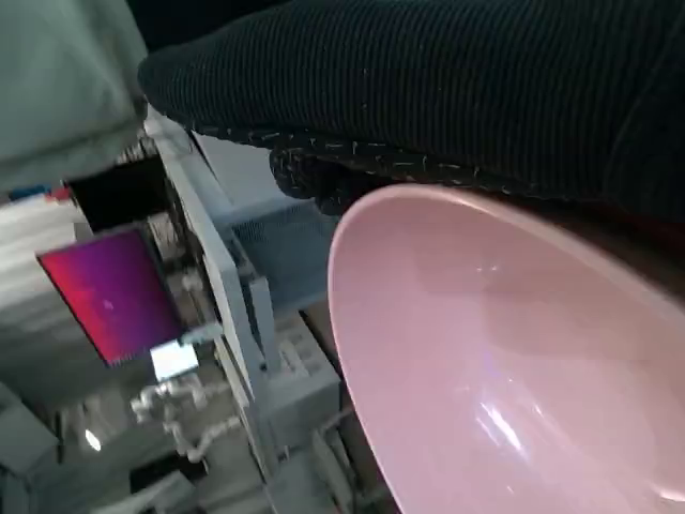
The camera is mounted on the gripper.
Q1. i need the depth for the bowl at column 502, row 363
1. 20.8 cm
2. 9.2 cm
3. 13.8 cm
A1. 3

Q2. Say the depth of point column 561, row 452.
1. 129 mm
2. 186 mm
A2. 1

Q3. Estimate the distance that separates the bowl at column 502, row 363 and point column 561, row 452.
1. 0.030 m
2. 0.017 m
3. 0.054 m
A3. 1

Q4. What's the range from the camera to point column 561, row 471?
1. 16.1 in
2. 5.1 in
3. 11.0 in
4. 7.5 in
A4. 2

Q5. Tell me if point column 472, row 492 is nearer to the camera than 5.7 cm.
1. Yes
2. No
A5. 2

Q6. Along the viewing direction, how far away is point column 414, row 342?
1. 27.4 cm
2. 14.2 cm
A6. 2

